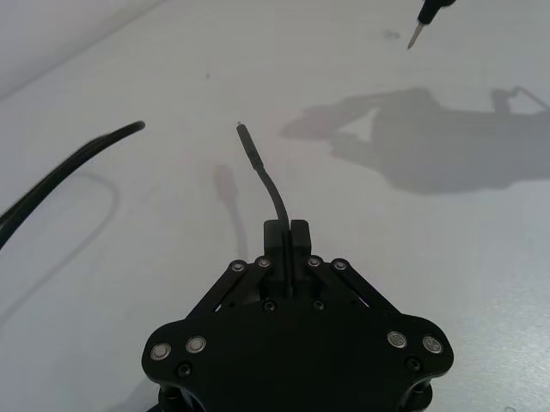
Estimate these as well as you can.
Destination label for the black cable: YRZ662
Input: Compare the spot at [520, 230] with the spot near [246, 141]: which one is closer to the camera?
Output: spot at [520, 230]
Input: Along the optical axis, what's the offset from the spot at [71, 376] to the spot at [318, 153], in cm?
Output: 7.5
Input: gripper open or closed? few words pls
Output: Closed on a thin cable
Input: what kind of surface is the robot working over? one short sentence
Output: It's working over a plain, pale white-grey surface with shadows on it.
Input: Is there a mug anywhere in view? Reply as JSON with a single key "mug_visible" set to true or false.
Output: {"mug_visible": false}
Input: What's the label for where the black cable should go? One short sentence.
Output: The black cable should go to YRZ662.
